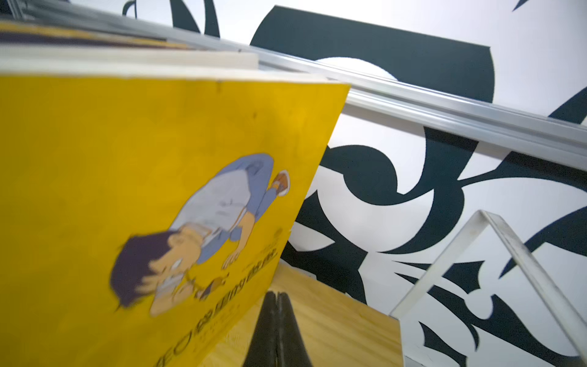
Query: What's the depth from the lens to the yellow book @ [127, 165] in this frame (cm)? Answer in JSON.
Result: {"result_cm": 5.8}
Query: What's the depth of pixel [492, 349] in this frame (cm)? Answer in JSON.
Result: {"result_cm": 34.5}
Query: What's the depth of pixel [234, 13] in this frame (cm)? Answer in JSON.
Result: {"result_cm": 27.0}
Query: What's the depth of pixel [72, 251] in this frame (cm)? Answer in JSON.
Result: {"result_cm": 5.8}
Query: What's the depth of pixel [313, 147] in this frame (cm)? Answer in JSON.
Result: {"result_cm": 13.1}
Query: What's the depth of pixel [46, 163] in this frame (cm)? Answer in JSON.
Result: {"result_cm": 4.5}
